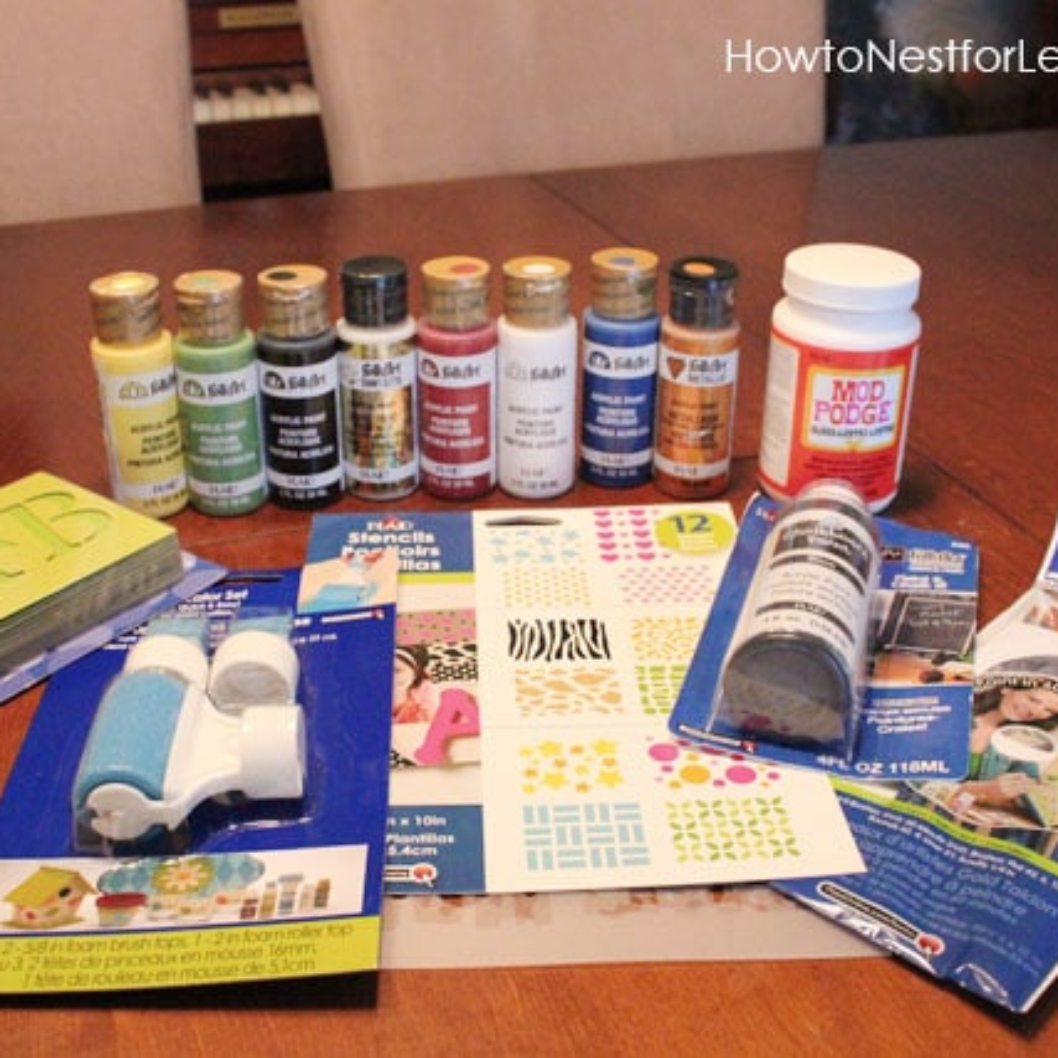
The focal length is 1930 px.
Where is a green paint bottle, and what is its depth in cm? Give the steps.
Location: (219, 395)
Opposite edges: (206, 271), (231, 514)
Size in pixels = √((231 − 206)² + (514 − 271)²) = 244 px
Actual size ≈ 10.1 cm
Distance = focal length × actual size / size in pixels = 1930 × 10.1 / 244 = 79.9 cm
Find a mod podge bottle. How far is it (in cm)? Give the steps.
Location: (841, 370)
Opposite edges: (828, 476), (858, 244)
Size in pixels = √((858 − 828)² + (476 − 244)²) = 234 px
Actual size ≈ 9.5 cm
Distance = focal length × actual size / size in pixels = 1930 × 9.5 / 234 = 78.4 cm
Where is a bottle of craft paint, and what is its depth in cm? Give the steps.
Location: (806, 625)
Opposite edges: (779, 742), (836, 481)
Size in pixels = √((836 − 779)² + (742 − 481)²) = 267 px
Actual size ≈ 9.4 cm
Distance = focal length × actual size / size in pixels = 1930 × 9.4 / 267 = 67.9 cm
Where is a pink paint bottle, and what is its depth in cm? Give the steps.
Location: (457, 380)
Opposite edges: (454, 256), (459, 499)
Size in pixels = √((459 − 454)² + (499 − 256)²) = 243 px
Actual size ≈ 10.2 cm
Distance = focal length × actual size / size in pixels = 1930 × 10.2 / 243 = 81.0 cm
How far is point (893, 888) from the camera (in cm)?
61.8
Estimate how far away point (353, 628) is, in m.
0.735
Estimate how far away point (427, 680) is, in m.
0.707
